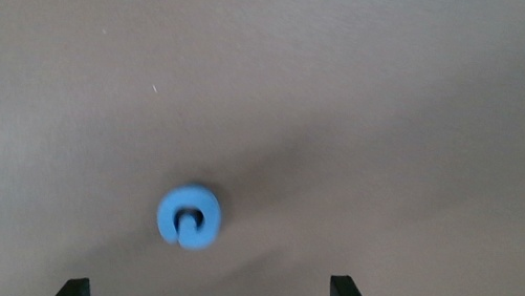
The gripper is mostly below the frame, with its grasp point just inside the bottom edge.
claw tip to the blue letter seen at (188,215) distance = 0.046 metres
